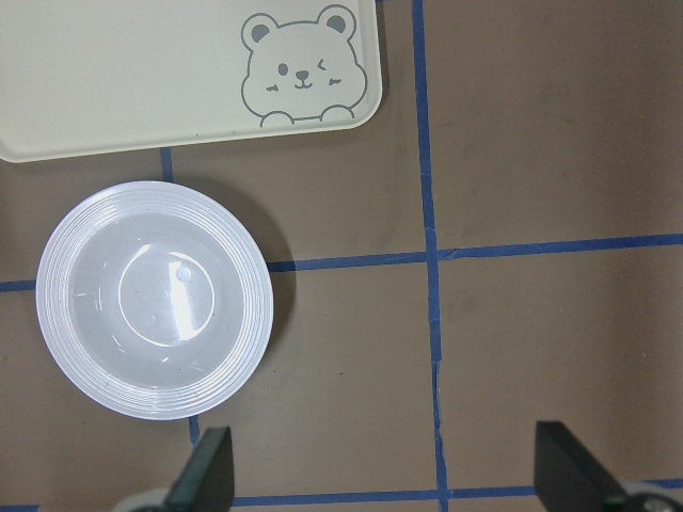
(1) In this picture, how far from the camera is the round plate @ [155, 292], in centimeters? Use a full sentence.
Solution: The camera is separated from the round plate @ [155, 292] by 48.2 centimeters.
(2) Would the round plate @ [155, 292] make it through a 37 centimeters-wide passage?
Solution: yes
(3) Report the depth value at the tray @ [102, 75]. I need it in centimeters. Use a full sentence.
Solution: The distance from the camera to the tray @ [102, 75] is 46.2 centimeters.
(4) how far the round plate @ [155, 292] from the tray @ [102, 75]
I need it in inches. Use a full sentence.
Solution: The round plate @ [155, 292] and the tray @ [102, 75] are 8.3 inches apart.
